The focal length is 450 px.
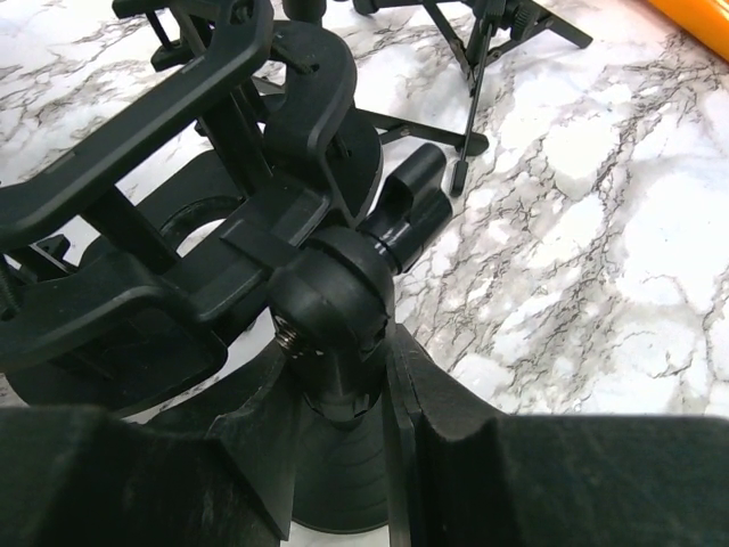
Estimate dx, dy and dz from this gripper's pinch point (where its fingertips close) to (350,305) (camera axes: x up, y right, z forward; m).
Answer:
(0.014, 0.003, -0.066)

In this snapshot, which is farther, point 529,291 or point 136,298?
point 529,291

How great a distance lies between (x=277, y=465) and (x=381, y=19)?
367 mm

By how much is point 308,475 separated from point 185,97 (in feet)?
0.579

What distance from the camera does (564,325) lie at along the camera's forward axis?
0.264 m

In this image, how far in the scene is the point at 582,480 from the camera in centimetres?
3.1

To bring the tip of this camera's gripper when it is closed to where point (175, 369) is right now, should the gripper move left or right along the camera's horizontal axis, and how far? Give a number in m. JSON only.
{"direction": "left", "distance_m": 0.039}

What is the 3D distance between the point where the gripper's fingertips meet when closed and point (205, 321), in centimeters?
6.1

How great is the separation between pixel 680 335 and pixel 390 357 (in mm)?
241

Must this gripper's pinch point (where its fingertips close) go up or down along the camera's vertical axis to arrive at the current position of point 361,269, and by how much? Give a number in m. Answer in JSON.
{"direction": "up", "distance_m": 0.020}

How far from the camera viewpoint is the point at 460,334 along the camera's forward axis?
0.849 feet

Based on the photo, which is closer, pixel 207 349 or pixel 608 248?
pixel 207 349

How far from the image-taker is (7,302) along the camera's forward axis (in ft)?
0.286

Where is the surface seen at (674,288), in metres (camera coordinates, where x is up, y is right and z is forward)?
(-0.006, 0.193, 0.277)

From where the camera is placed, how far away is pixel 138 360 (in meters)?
0.108

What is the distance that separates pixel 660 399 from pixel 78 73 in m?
0.440

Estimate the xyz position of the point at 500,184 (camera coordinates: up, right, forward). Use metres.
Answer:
(0.064, 0.090, 0.301)

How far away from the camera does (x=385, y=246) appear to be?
9.1cm

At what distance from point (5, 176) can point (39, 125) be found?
1.68 inches

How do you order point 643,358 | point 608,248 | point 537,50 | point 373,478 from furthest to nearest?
point 537,50
point 608,248
point 643,358
point 373,478

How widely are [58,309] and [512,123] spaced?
31.1 centimetres

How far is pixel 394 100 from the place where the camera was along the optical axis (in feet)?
1.067

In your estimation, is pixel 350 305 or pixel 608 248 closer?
pixel 350 305

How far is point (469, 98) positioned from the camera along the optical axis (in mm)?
329

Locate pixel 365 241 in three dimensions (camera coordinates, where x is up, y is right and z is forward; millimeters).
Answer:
(7, 0, 88)

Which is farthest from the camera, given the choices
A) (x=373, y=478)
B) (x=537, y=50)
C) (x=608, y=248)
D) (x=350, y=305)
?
(x=537, y=50)

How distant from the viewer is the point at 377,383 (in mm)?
114
